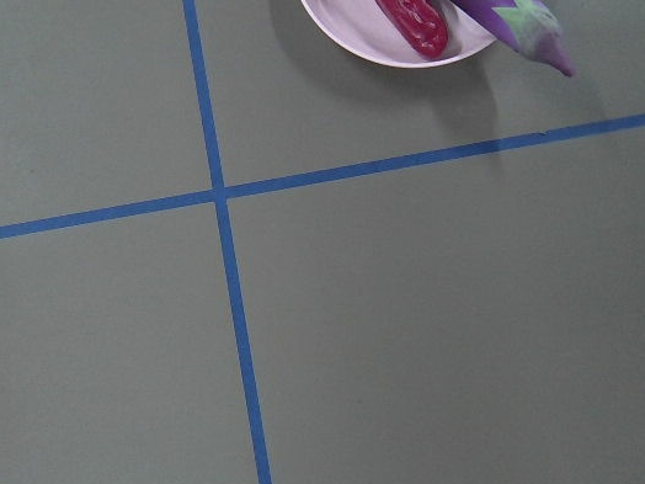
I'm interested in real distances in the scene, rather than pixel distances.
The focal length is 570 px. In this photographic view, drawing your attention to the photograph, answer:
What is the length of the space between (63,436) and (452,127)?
1.311ft

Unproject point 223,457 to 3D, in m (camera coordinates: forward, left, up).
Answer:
(0.441, 0.078, -0.169)

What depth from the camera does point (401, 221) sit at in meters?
0.47

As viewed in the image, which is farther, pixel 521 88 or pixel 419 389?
pixel 521 88

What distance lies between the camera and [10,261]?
456 mm

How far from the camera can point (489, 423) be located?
0.45 meters

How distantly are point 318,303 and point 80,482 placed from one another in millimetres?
235

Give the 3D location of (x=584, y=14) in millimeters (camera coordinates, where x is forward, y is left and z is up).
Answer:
(487, -216, 188)

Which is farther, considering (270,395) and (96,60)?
(96,60)

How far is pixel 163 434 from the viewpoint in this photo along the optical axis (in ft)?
1.45

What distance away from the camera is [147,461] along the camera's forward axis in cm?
43.9

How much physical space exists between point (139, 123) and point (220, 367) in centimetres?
21.2

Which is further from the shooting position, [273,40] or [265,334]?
[273,40]

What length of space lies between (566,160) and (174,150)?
1.047 feet

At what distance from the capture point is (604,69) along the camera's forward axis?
1.580ft

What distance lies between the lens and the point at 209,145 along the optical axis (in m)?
0.47

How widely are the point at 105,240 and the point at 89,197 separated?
39mm

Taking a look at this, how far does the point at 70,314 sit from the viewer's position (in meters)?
0.45

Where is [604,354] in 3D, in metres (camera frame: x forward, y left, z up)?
(0.454, -0.220, -0.088)

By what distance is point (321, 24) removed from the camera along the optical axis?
45.6cm

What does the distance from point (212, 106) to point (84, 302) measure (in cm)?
19.2
